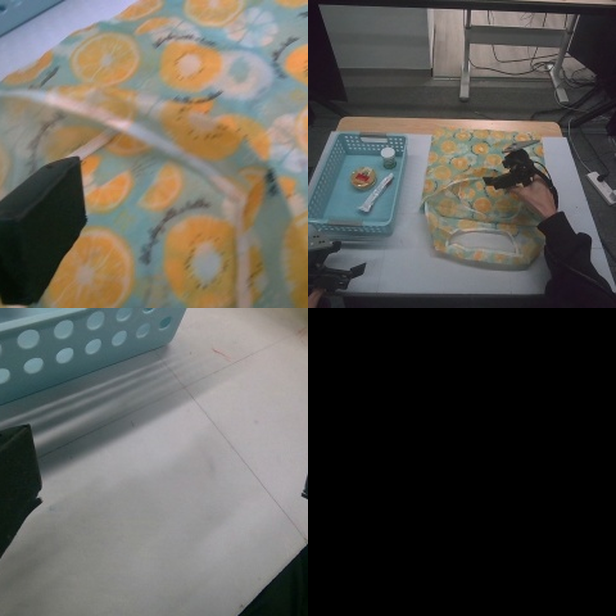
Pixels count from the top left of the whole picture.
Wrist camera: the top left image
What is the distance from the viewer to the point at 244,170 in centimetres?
16.7

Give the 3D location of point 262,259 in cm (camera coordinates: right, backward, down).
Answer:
(5.6, -14.0, 5.5)

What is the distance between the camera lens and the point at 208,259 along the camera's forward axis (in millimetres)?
145

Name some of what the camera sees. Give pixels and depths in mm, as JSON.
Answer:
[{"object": "strap", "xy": [151, 139], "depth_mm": 185}]

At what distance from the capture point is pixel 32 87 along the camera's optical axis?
21.5cm

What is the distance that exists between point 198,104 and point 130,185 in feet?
0.244

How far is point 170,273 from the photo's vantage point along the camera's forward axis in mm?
146

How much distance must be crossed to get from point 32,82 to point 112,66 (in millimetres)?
61

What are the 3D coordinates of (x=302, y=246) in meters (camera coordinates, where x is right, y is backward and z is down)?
(0.077, -0.139, 0.049)

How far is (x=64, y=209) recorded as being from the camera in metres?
0.085

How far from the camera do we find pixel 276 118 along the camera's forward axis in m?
0.179

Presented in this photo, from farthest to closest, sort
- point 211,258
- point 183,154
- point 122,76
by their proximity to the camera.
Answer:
1. point 122,76
2. point 183,154
3. point 211,258

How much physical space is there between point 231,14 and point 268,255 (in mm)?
194

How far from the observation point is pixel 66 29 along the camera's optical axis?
0.857ft

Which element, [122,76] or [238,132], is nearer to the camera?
[238,132]

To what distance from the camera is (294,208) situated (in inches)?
5.92

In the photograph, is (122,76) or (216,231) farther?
(122,76)

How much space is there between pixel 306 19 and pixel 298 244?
0.581 ft
